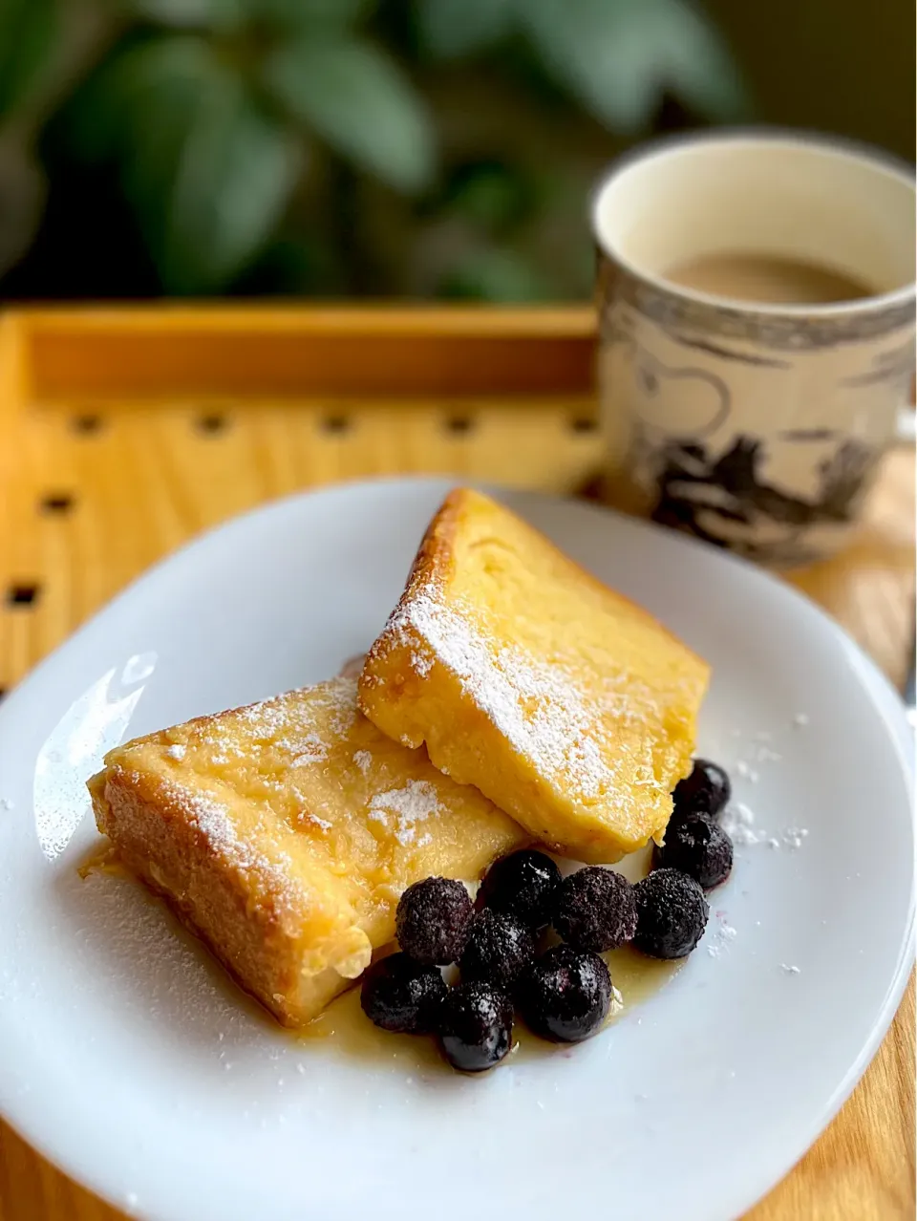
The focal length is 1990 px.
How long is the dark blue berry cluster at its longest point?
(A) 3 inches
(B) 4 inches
A
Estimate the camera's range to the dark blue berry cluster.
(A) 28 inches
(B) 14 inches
B
